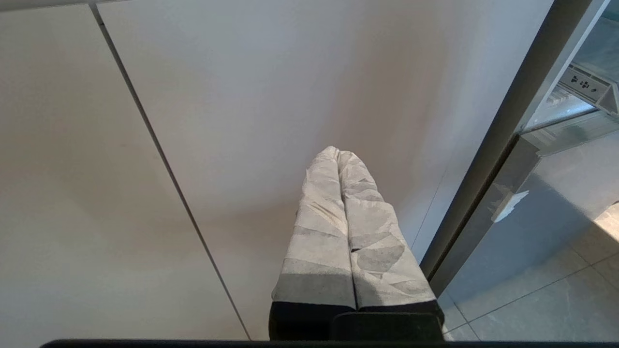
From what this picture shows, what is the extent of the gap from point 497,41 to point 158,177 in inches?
19.38

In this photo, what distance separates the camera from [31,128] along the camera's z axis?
0.285 m

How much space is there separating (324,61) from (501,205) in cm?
52.7

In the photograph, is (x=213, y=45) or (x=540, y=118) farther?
(x=540, y=118)

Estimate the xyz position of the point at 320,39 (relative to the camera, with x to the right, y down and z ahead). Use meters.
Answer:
(0.011, -0.146, 0.329)

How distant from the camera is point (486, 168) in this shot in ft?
2.235

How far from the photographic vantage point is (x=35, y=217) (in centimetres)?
35.1

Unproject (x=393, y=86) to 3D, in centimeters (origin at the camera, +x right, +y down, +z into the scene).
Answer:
(11.1, -12.3, 41.9)

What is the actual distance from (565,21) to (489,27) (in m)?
0.146

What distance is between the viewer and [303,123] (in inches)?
15.74

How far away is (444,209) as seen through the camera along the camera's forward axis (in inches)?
31.10

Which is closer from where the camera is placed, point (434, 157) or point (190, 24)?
point (190, 24)

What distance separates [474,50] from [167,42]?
0.396 meters

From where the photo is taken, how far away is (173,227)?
0.447 m

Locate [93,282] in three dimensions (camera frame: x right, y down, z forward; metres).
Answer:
(-0.324, 0.157, 0.466)

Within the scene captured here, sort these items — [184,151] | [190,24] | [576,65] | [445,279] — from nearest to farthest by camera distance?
[190,24], [184,151], [576,65], [445,279]

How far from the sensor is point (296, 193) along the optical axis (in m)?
0.490

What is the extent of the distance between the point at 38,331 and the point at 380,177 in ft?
2.011

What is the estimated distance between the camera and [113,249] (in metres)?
0.434

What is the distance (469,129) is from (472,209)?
29.0 centimetres

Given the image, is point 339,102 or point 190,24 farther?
point 339,102

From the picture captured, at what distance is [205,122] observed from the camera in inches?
13.38

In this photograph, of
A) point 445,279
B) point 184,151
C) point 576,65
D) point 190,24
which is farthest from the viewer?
point 445,279
